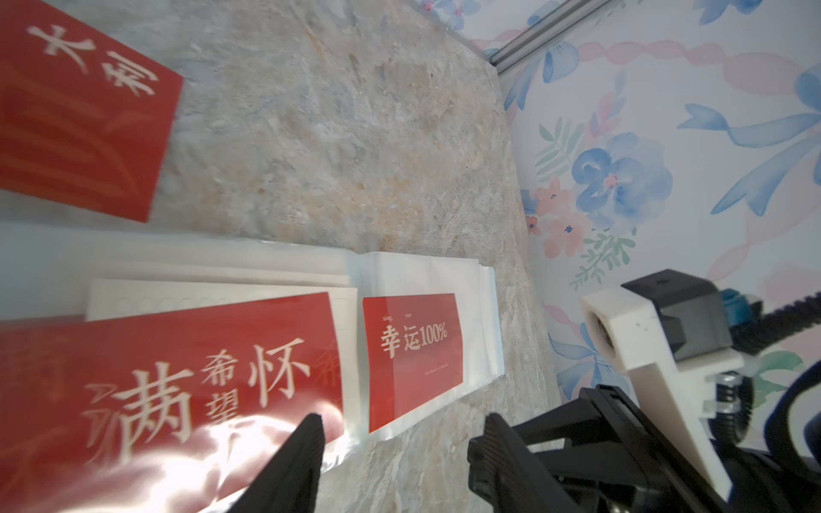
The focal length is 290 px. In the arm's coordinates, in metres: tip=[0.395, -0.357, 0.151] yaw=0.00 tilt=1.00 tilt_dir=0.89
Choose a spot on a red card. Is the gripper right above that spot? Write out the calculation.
Red card: at (411, 325)
Where the gripper would land: (279, 387)
Error right in the picture ≈ 0.122 m
Error up in the picture ≈ 0.037 m
Picture right, in the arm's axes = (cos(yaw), sin(yaw)) = (cos(0.00), sin(0.00)) = (1.000, 0.000)
Picture up, in the arm's axes = (-sin(yaw), cos(yaw)) = (0.000, 1.000)
Move = error right × picture right + error up × picture up = 0.122 × (1.000, 0.000) + 0.037 × (0.000, 1.000) = (0.122, 0.037) m
Goal = tip + move = (0.395, -0.357) + (0.122, 0.037) = (0.517, -0.320) m
Length of the move = √(0.122² + 0.037²) = 0.127 m
Lined up (within 0.02 m)? 0.127 ≥ 0.02, so no
